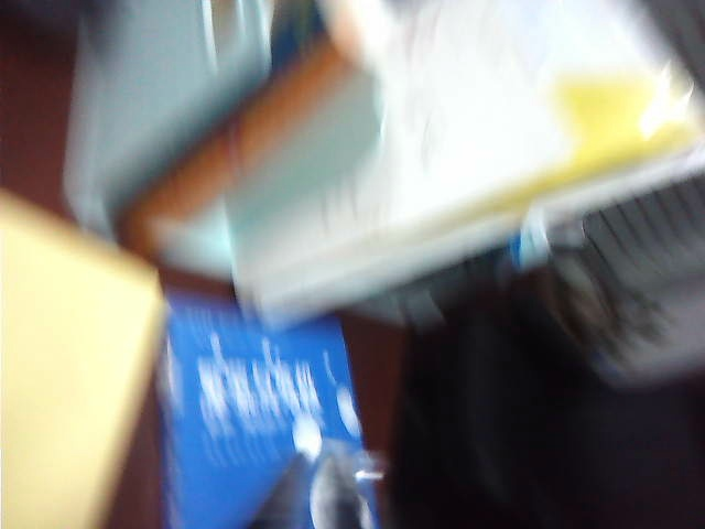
What direction, left or right, puts the gripper in line with the blue book at (255, 407)? Answer: left
How deep is the blue book at (255, 407) relative to the fingertips, in the gripper's pointing direction? (in mm) Answer: about 181 mm
